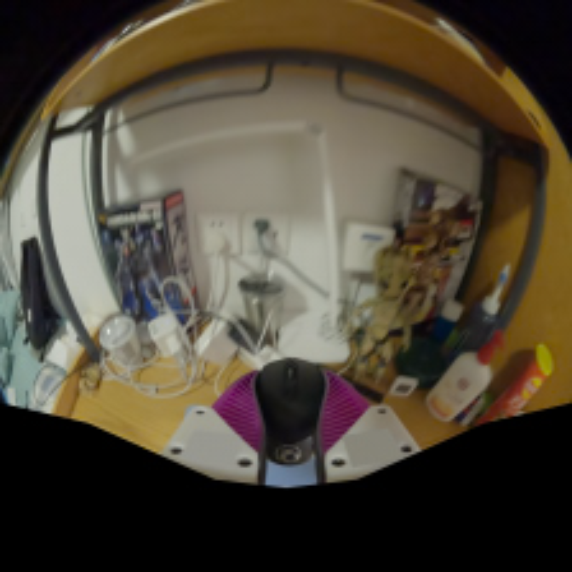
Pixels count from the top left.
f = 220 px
(1) Looking at this photo, what's the depth of point <412, 425> in centimeters?
Solution: Approximately 28.5 cm
(2) Judging by depth only, is point <182, 440> nearer to the viewer than point <223, 149>? Reply YES or NO.
Solution: YES
(3) Could you tell me how far apart point <254, 310> and point <356, 231> really are in centimeters?
Solution: Approximately 23.3 cm
(4) Estimate the distance between the camera and point <317, 195>. Give it in centimeters.
Solution: Approximately 38.6 cm
(5) camera to point <254, 310> distance pls
Give it in centimeters.
Solution: Approximately 40.9 cm
(6) Report the depth value at point <356, 231>. Give it in centimeters.
Solution: Approximately 36.9 cm
(7) What depth would a depth sensor at the camera report for point <315, 100> in centimeters?
Solution: Approximately 28.7 cm
